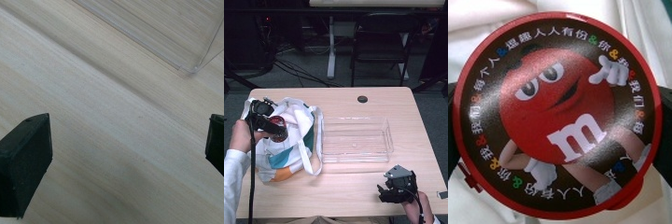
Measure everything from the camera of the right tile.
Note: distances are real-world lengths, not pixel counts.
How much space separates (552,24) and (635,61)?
29 mm

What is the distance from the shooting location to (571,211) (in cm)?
8.2

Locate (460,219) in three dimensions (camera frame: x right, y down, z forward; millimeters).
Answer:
(-65, 71, 173)

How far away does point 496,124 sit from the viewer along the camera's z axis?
0.264 ft

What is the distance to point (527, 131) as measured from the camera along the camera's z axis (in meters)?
0.08

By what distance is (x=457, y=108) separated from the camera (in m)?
0.08

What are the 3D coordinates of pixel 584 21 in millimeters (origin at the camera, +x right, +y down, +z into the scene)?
(8, -28, 84)

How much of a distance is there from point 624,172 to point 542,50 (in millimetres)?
45

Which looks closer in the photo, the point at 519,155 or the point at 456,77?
the point at 519,155

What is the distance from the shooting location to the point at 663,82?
6.94 inches

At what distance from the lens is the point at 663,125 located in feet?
0.30

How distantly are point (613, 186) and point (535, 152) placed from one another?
26mm

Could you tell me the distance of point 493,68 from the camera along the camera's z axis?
0.267 feet

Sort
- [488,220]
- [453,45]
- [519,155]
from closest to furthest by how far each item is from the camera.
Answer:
[519,155] < [488,220] < [453,45]

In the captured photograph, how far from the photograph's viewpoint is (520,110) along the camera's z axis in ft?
0.27

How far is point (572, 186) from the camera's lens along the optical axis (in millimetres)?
82

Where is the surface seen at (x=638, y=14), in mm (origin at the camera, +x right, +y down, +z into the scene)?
(55, -70, 196)

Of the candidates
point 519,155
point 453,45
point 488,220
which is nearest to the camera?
point 519,155

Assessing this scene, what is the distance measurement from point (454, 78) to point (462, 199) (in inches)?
4.54

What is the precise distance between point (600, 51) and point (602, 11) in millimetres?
145

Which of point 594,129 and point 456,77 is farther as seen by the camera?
point 456,77

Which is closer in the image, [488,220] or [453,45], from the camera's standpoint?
[488,220]
